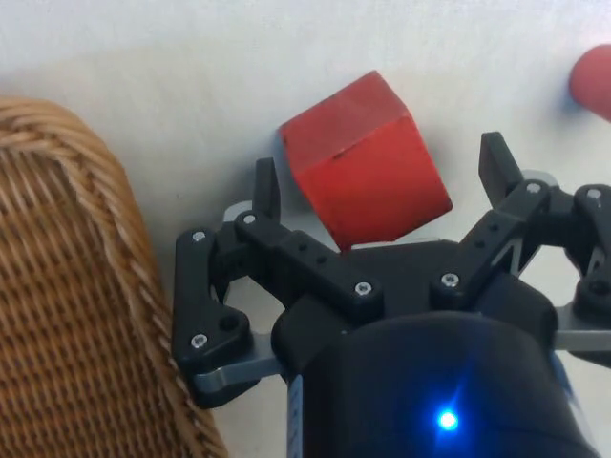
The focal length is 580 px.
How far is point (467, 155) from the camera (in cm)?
27.6
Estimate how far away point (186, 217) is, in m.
0.27
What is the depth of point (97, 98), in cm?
23.2
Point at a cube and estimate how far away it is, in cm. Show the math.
Position in the image: (368, 162)
Opposite edges: (308, 199), (420, 135)
Size in pixels = sqrt((420 - 308)**2 + (199 - 135)**2) = 129 px
True size ~ 4.7 cm
Distance from the camera = focal length * true size / size in pixels = 580 * 4.7 / 129 = 21.1 cm
